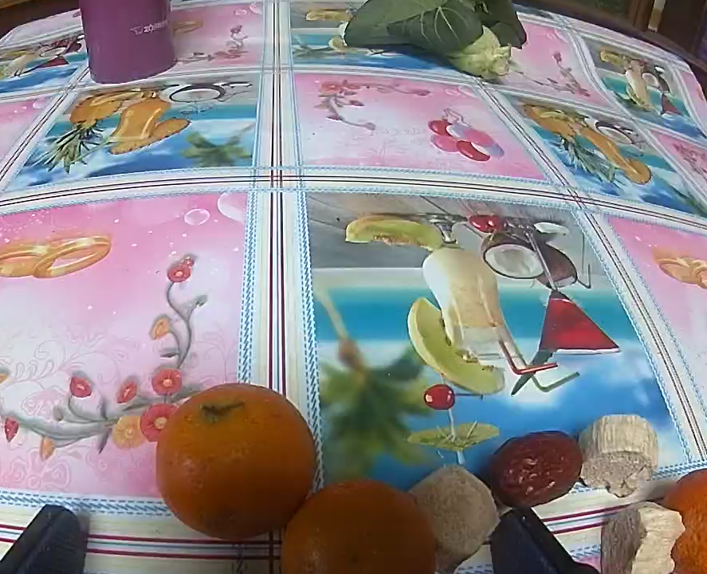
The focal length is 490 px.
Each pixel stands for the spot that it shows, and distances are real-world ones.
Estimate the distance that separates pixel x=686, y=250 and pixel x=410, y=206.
15.0cm
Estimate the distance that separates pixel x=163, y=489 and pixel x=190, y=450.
1.2cm
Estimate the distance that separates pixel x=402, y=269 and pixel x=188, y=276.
7.1cm
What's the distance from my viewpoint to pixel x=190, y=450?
8.4cm
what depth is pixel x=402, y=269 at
16.7cm
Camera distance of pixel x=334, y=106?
25.8cm
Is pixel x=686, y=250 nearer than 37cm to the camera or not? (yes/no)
yes
